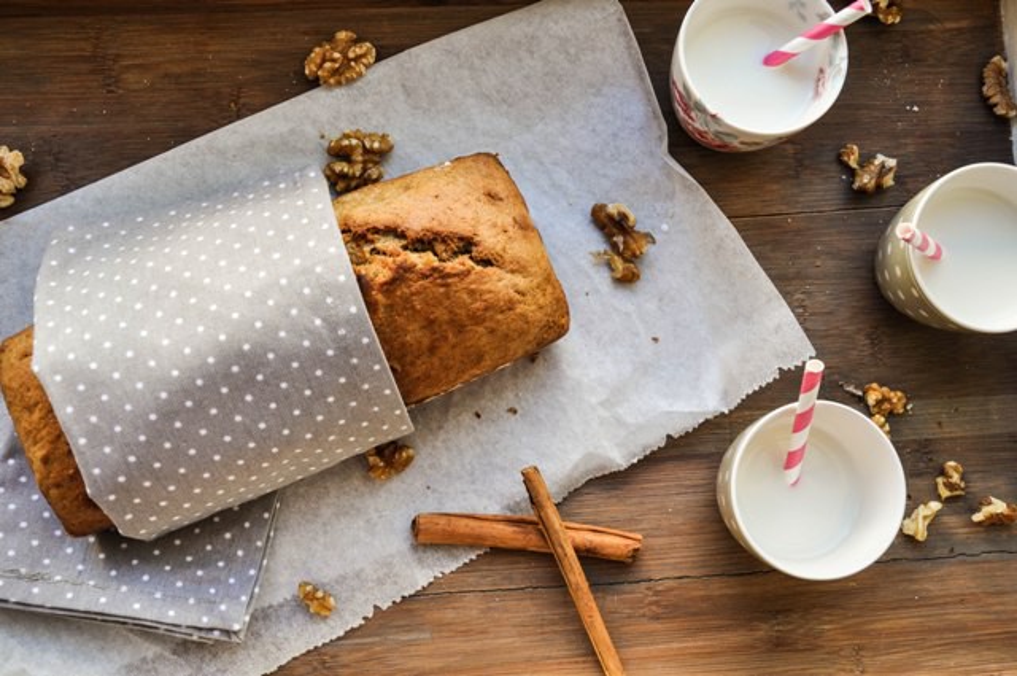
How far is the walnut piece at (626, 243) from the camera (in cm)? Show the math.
Edge pixels: (621, 203), (621, 284)
Physical size: about 3.8 cm
Size in pixels = 284 - 203 = 81 px
Focal length: about 1440 px
Distance from the camera = focal length * physical size / size in pixels = 1440 * 3.8 / 81 = 67.6 cm
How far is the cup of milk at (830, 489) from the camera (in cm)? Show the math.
Edge pixels: (716, 490), (907, 490)
Physical size: about 8.8 cm
Size in pixels = 907 - 716 = 191 px
Distance from the camera = focal length * physical size / size in pixels = 1440 * 8.8 / 191 = 66.3 cm
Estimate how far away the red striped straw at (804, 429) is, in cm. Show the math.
Edge pixels: (816, 358), (788, 484)
Physical size: about 5.7 cm
Size in pixels = sqrt((816 - 788)^2 + (484 - 358)^2) = 129 px
Distance from the camera = focal length * physical size / size in pixels = 1440 * 5.7 / 129 = 63.6 cm
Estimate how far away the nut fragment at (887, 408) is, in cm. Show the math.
Edge pixels: (866, 384), (902, 414)
Physical size: about 2.3 cm
Size in pixels = sqrt((902 - 866)^2 + (414 - 384)^2) = 47 px
Distance from the camera = focal length * physical size / size in pixels = 1440 * 2.3 / 47 = 70.5 cm
